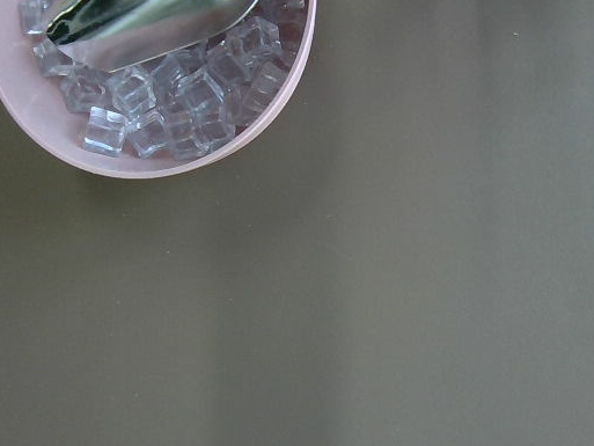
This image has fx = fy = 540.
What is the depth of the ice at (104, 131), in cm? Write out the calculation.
True span ~ 2.8 cm
Edges: (100, 152), (110, 110)
Span in pixels = sqrt((110 - 100)**2 + (152 - 110)**2) = 43 px
Distance = focal length * true span / span in pixels = 540 * 2.8 / 43 = 35.2 cm
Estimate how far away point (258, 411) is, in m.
0.382
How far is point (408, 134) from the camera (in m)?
0.368
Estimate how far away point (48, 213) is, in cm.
40.7
